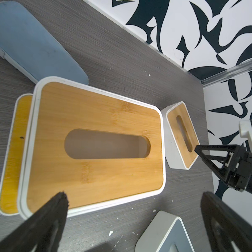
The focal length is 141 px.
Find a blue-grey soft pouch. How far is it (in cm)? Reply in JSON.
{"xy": [31, 41], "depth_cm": 23.4}
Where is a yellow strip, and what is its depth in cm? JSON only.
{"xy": [13, 152], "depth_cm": 15.8}
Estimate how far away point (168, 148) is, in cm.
43.7
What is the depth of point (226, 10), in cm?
43.6
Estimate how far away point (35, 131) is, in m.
0.125
